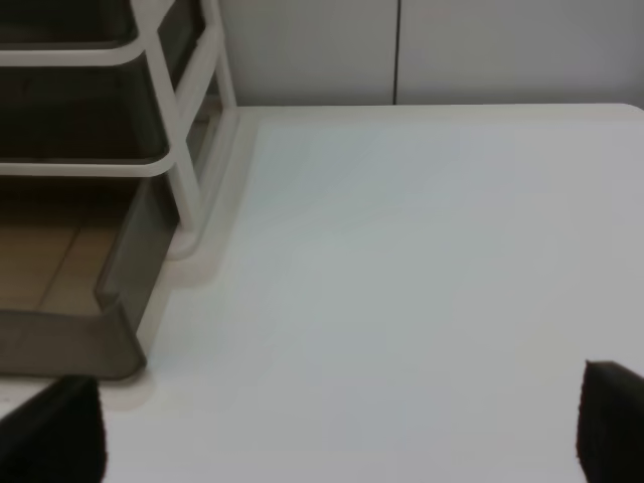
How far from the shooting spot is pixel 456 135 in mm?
599

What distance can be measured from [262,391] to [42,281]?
0.654ft

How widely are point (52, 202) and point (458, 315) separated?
35.8 cm

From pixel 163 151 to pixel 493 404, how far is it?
11.01 inches

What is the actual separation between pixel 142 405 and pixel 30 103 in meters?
0.210

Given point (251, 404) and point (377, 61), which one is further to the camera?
point (377, 61)

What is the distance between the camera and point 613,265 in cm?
49.2

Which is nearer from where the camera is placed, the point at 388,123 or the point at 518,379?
the point at 518,379

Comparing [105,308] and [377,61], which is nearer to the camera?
[105,308]

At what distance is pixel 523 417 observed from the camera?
404 millimetres

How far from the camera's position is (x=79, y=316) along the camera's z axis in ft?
1.237

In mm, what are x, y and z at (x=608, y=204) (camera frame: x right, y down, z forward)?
(246, -33, 537)

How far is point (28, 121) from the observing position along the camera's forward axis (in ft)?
1.358

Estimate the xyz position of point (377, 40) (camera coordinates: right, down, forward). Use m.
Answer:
(0.053, -0.200, 0.611)

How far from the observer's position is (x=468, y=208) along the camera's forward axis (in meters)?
0.531

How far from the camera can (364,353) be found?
1.426ft

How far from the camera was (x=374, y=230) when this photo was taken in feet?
1.682

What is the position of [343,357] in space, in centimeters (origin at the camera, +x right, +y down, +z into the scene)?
(1.4, 8.1, 43.3)

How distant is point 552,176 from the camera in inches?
22.05

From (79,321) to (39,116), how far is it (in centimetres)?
14.0

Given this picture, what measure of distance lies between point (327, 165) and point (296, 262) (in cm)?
12.1
